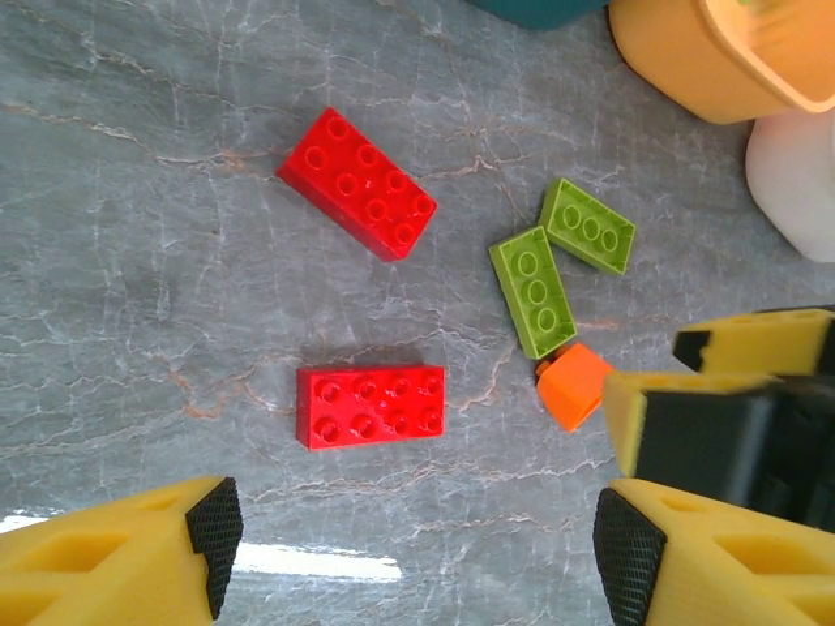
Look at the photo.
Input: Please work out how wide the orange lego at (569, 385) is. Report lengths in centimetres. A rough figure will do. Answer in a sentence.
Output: The breadth of the orange lego at (569, 385) is about 4 cm.
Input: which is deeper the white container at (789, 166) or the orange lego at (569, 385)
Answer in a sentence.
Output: In terms of distance to the camera, between the white container at (789, 166) and the orange lego at (569, 385) the larger belongs to the white container.
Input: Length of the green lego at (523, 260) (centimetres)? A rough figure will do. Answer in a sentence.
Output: The longest visible dimension of the green lego at (523, 260) is 6 cm.
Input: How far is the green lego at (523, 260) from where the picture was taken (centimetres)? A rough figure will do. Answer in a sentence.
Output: From where the picture was taken, the green lego at (523, 260) is about 27 cm away.
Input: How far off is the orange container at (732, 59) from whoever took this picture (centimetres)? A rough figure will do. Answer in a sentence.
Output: The orange container at (732, 59) sits 27 cm from the camera.
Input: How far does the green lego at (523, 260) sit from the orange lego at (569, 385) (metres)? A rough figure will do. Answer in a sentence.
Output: The green lego at (523, 260) lies at a distance from the orange lego at (569, 385) of about 0.07 m.
